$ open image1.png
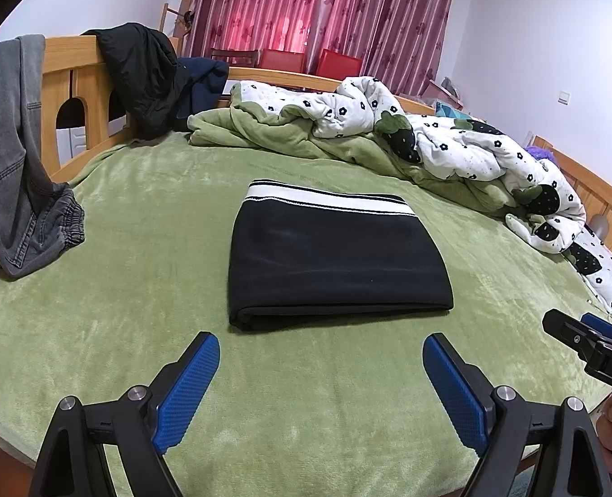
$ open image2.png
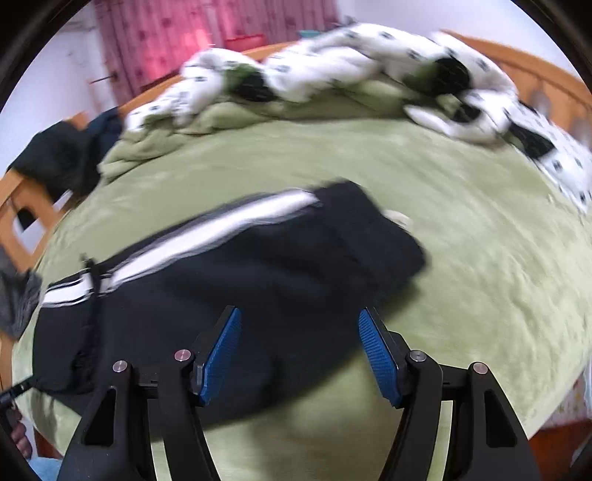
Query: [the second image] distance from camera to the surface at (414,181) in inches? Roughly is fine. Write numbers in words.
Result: twelve inches
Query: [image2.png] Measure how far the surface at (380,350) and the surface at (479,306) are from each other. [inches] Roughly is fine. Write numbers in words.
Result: seven inches
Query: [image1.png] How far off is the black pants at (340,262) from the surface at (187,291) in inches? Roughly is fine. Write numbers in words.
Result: eight inches
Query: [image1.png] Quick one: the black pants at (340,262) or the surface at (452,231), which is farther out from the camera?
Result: the surface at (452,231)
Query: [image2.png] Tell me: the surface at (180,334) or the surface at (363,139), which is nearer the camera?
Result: the surface at (180,334)
